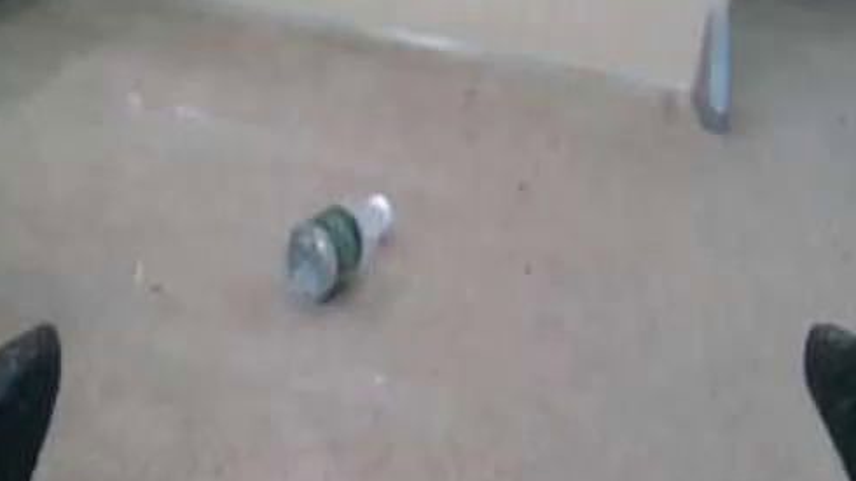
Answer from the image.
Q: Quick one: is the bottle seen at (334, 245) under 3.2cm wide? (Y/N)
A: N
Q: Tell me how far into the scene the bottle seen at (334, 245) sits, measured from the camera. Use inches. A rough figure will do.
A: It's roughly 33in from the lens.
